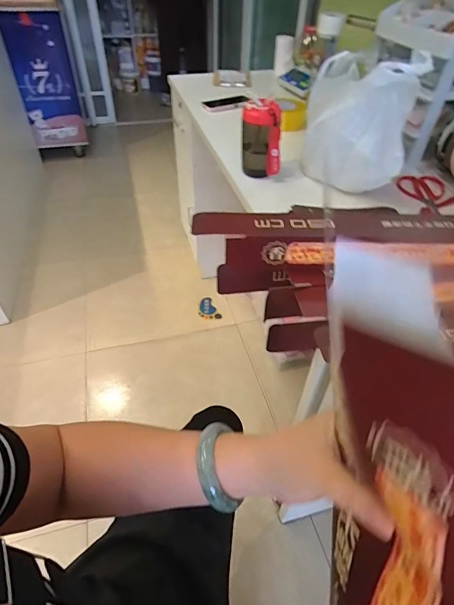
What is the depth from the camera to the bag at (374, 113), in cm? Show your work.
Opposite edges: (350, 52), (350, 193)
True span across the view ≈ 28.6 cm
Span in the image = 193 - 52 = 141 px
Focal length ≈ 370 px
Depth = focal length × true span / span in the image = 370 × 28.6 / 141 = 75.0 cm
